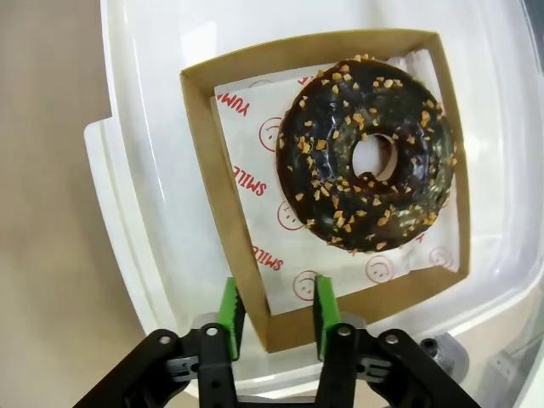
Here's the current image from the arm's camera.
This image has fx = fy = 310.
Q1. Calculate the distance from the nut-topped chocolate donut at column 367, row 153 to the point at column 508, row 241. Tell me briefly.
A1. They're about 159 mm apart.

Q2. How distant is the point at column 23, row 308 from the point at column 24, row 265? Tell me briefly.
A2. It comes to 39 mm.

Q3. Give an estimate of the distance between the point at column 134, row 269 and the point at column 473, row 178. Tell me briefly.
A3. roughly 218 mm

